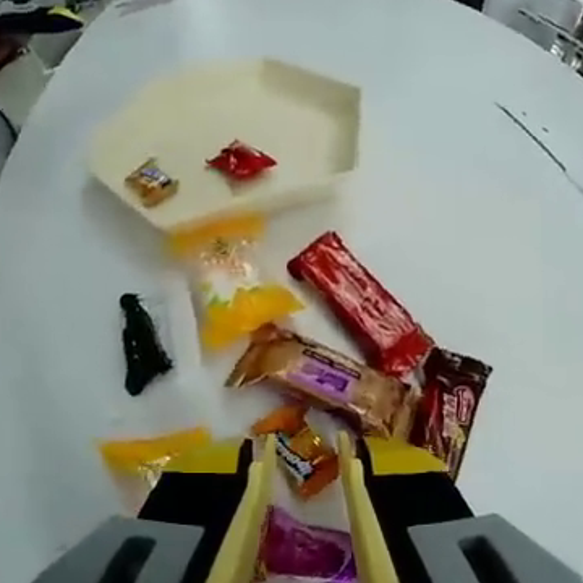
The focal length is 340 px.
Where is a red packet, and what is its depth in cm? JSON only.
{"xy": [382, 327], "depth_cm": 16.3}
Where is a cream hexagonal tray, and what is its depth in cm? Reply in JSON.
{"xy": [285, 109], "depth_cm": 26.8}
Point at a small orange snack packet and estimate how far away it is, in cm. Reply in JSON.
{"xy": [306, 460], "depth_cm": 13.6}
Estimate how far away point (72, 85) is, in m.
0.333
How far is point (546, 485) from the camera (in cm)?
13.2
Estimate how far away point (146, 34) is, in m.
0.427
